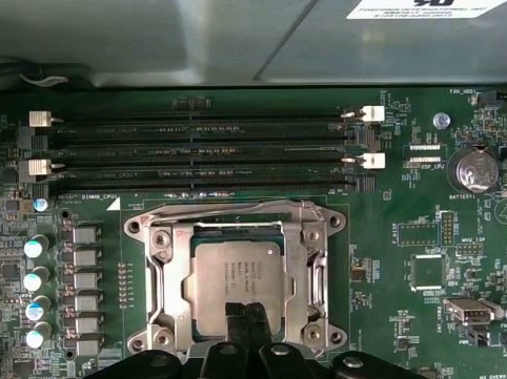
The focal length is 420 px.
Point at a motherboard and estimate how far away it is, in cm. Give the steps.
Location: (88, 226)
Opposite edges: (208, 89), (208, 339)
Span in pixels = 339 - 89 = 250 px
Physical span ≈ 11.4 cm
Distance from the camera = focal length · physical span / span in pixels = 420 · 11.4 / 250 = 19.2 cm
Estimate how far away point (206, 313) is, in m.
0.188
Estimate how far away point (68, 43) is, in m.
0.132
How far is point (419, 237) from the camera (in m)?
0.199
